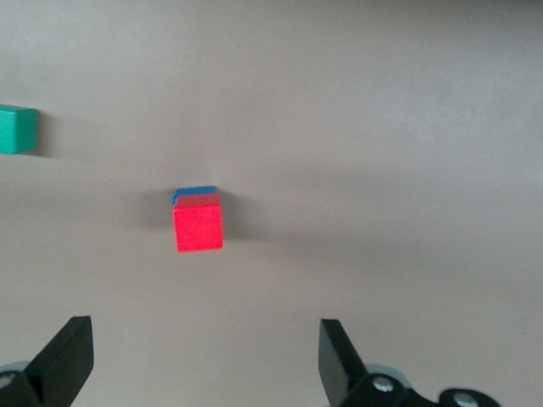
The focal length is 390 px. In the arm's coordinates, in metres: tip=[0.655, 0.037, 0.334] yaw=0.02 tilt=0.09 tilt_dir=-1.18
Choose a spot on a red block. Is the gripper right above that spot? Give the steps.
Red block: at (197, 211)
Spot straight below the gripper: (216, 182)
Error right in the picture ≈ -0.019 m
Error up in the picture ≈ -0.013 m
Picture right, in the arm's axes = (cos(yaw), sin(yaw)) = (cos(0.02), sin(0.02)) = (1.000, 0.020)
Picture up, in the arm's axes = (-sin(yaw), cos(yaw)) = (-0.020, 1.000)
Move = error right × picture right + error up × picture up = -0.019 × (1.000, 0.020) + (-0.013) × (-0.020, 1.000) = (-0.019, -0.013) m
Goal = tip + move = (0.655, 0.037) + (-0.019, -0.013) = (0.636, 0.024) m
Length of the move = √((-0.019)² + (-0.013)²) = 0.023 m
Lined up (within 0.02 m)? 0.023 ≥ 0.02, so no
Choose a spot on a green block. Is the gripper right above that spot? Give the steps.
Green block: at (4, 129)
Spot straight below the gripper: (216, 182)
Error right in the picture ≈ -0.227 m
Error up in the picture ≈ 0.075 m
Picture right, in the arm's axes = (cos(yaw), sin(yaw)) = (cos(0.02), sin(0.02)) = (1.000, 0.020)
Picture up, in the arm's axes = (-sin(yaw), cos(yaw)) = (-0.020, 1.000)
Move = error right × picture right + error up × picture up = -0.227 × (1.000, 0.020) + 0.075 × (-0.020, 1.000) = (-0.229, 0.070) m
Goal = tip + move = (0.655, 0.037) + (-0.229, 0.070) = (0.426, 0.107) m
Length of the move = √((-0.229)² + 0.070²) = 0.239 m
Lined up (within 0.02 m)? 0.239 ≥ 0.02, so no
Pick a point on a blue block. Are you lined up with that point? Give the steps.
Blue block: at (197, 191)
Spot straight below the gripper: (216, 182)
Error right in the picture ≈ -0.023 m
Error up in the picture ≈ -0.007 m
Picture right, in the arm's axes = (cos(yaw), sin(yaw)) = (cos(0.02), sin(0.02)) = (1.000, 0.020)
Picture up, in the arm's axes = (-sin(yaw), cos(yaw)) = (-0.020, 1.000)
Move = error right × picture right + error up × picture up = -0.023 × (1.000, 0.020) + (-0.007) × (-0.020, 1.000) = (-0.023, -0.007) m
Goal = tip + move = (0.655, 0.037) + (-0.023, -0.007) = (0.632, 0.030) m
Length of the move = √((-0.023)² + (-0.007)²) = 0.024 m
Lined up (within 0.02 m)? 0.024 ≥ 0.02, so no
